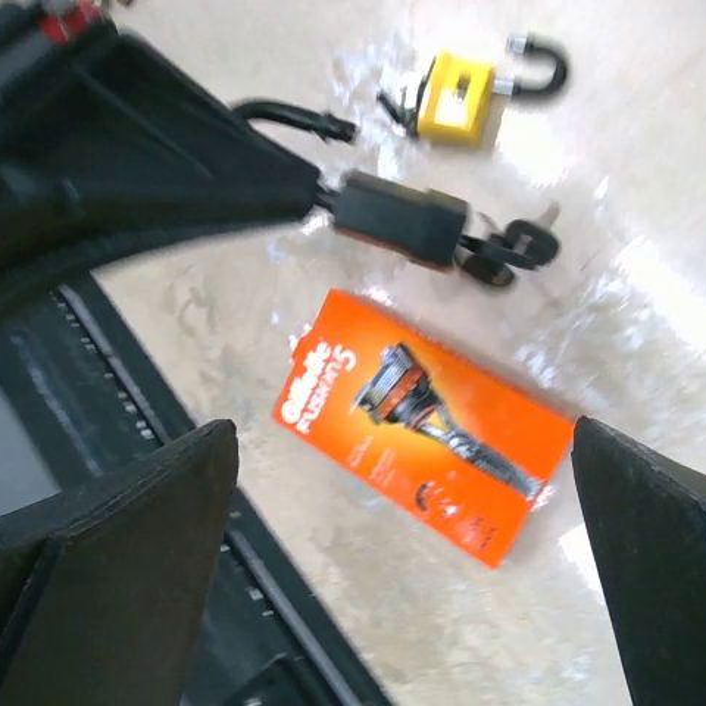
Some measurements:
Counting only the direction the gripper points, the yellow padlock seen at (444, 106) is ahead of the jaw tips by 248 millimetres.
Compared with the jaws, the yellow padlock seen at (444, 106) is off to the right.
